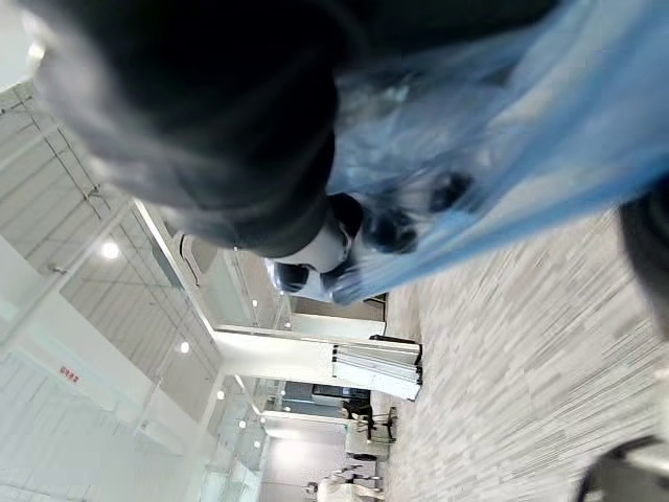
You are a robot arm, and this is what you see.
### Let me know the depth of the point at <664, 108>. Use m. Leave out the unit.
0.065

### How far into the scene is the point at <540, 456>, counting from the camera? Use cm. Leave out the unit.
134.0

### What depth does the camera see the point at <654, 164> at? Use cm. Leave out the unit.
7.4

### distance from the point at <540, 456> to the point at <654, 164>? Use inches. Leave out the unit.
67.2

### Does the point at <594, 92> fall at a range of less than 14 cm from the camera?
yes

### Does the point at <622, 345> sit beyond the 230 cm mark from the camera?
no

